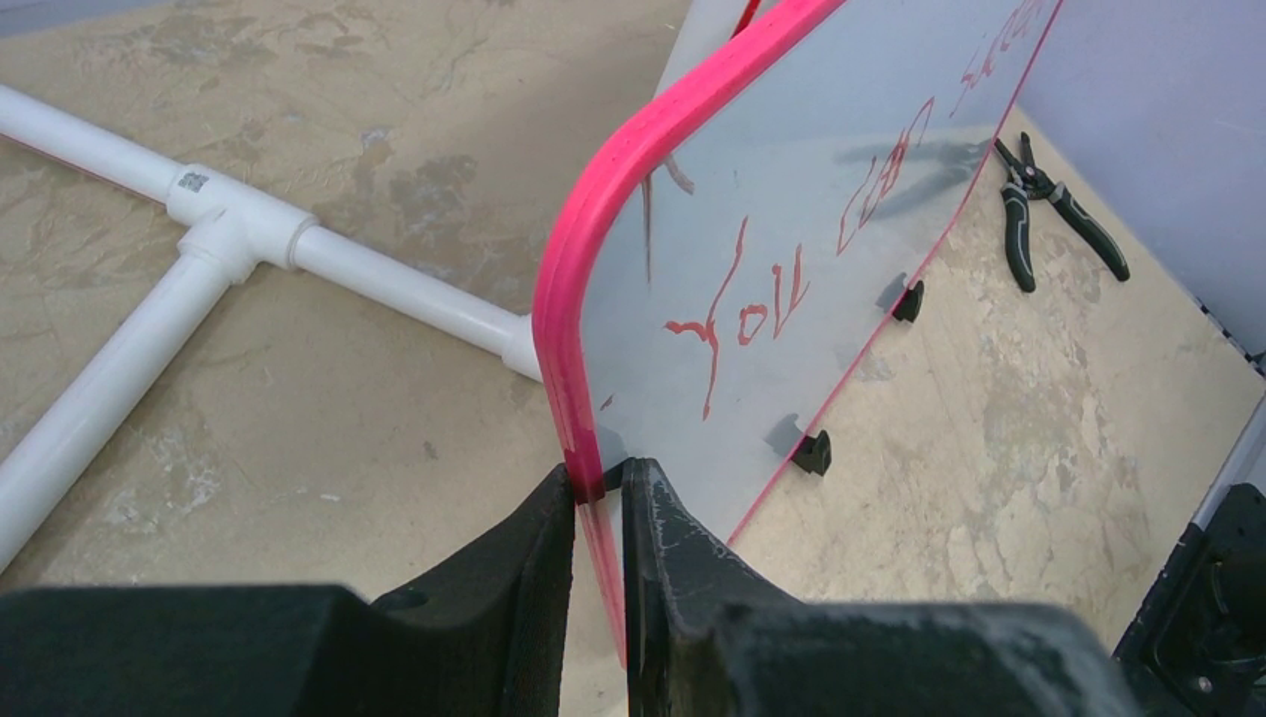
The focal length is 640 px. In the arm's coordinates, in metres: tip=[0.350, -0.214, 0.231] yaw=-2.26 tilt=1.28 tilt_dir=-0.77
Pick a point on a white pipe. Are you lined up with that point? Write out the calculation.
White pipe: at (41, 469)
Spot straight below the gripper: (607, 469)
Offset right in the image ≈ -0.209 m
Offset up in the image ≈ 0.032 m
Image right, in the arm's axes = (cos(yaw), sin(yaw)) = (cos(-2.26), sin(-2.26)) = (-0.636, -0.772)
Image up, in the arm's axes = (-sin(yaw), cos(yaw)) = (0.772, -0.636)
Move = offset right × image right + offset up × image up = -0.209 × (-0.636, -0.772) + 0.032 × (0.772, -0.636) = (0.158, 0.141) m
New position = tip + move = (0.350, -0.214) + (0.158, 0.141) = (0.508, -0.073) m
Distance to move = √(0.158² + 0.141²) = 0.212 m
Lined up (within 0.02 m)? 0.212 ≥ 0.02, so no
